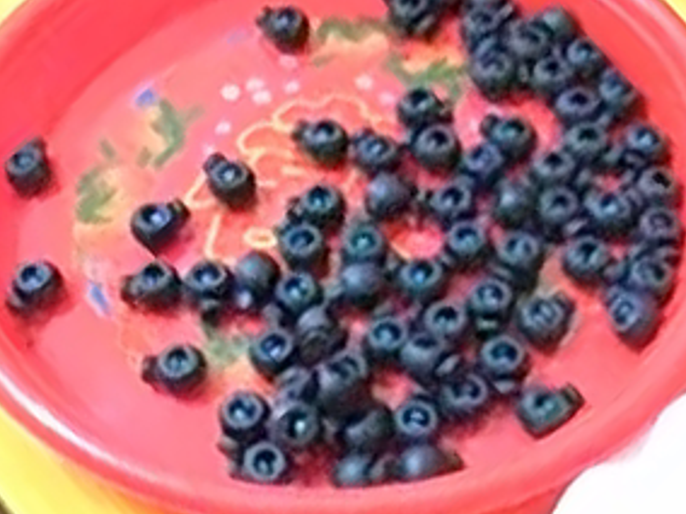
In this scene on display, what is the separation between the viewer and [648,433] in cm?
39.2

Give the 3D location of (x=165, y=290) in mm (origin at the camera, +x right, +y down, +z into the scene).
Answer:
(-56, 11, 444)

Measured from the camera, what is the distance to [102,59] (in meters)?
0.505

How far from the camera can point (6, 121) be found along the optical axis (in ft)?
1.564

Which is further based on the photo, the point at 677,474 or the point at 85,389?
the point at 85,389

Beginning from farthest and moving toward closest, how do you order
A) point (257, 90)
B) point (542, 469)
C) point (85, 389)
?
point (257, 90), point (85, 389), point (542, 469)

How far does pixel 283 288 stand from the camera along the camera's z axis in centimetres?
43.6

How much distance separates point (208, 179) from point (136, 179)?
0.026 meters

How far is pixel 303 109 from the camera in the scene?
49.5cm

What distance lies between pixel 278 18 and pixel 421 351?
0.518 feet

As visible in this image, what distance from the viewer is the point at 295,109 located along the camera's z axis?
0.495 metres

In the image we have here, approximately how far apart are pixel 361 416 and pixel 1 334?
4.65 inches

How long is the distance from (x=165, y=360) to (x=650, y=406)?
14.2cm

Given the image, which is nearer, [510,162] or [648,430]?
[648,430]

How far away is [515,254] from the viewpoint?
17.53 inches

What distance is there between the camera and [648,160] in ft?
1.538

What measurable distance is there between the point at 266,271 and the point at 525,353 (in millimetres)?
83

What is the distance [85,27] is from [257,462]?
0.589ft

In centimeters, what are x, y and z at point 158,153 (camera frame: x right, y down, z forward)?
(-6.3, -3.5, 48.6)

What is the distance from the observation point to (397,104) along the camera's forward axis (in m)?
0.493

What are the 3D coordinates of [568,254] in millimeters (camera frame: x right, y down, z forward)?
(71, -1, 445)

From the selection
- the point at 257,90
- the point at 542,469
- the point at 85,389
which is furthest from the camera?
the point at 257,90
